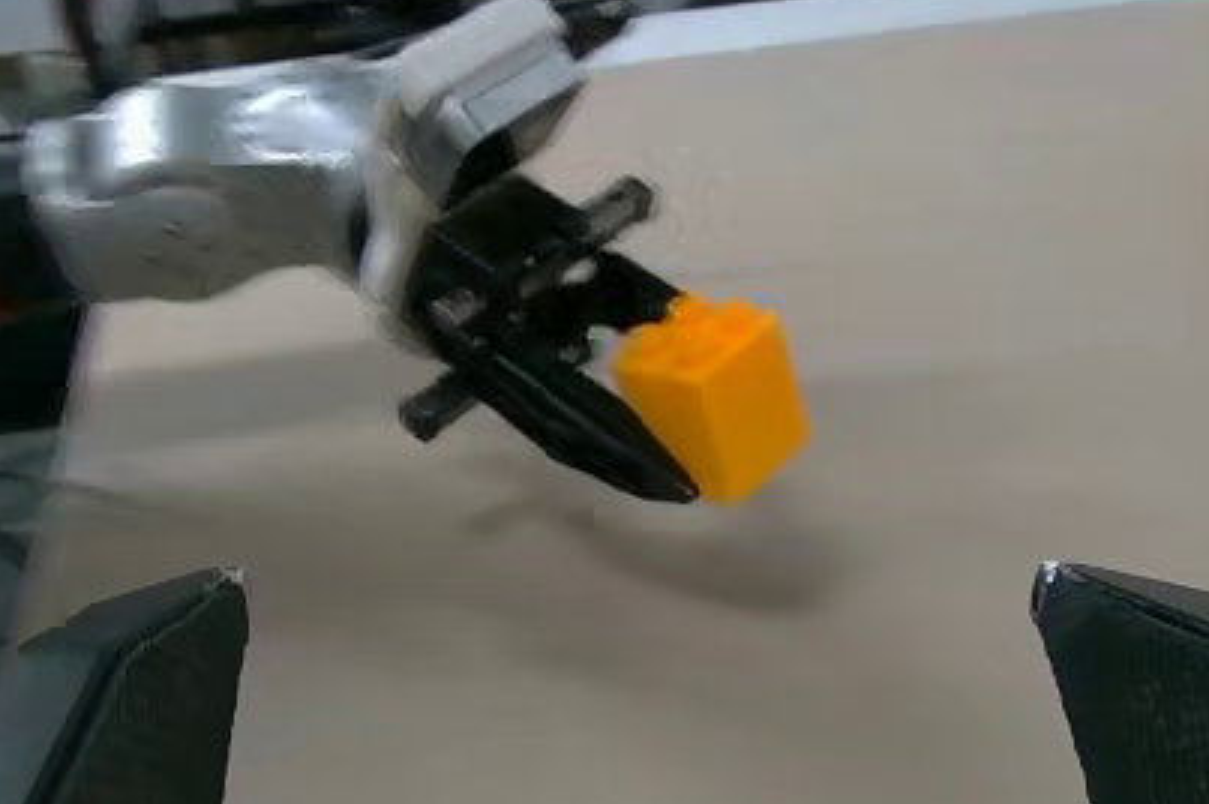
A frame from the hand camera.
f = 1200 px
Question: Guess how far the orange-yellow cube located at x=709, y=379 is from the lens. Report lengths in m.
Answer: approx. 0.298 m

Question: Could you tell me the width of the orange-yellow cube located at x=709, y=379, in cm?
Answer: approx. 4.1 cm

